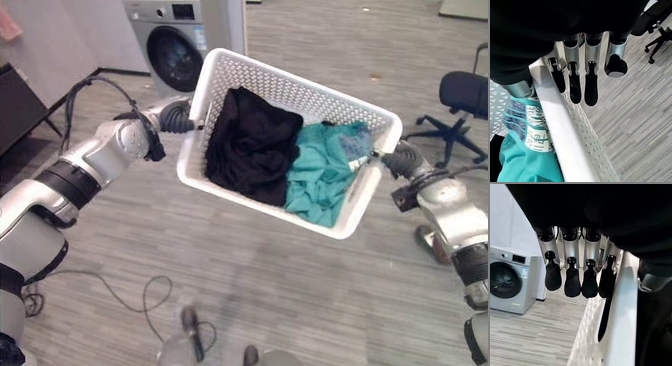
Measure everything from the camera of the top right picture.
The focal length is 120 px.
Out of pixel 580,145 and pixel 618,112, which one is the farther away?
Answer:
Pixel 618,112
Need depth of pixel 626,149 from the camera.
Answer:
100.5 centimeters
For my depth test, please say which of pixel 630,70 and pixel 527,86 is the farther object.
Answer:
Pixel 630,70
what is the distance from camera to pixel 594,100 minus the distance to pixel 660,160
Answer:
-65.4 centimeters
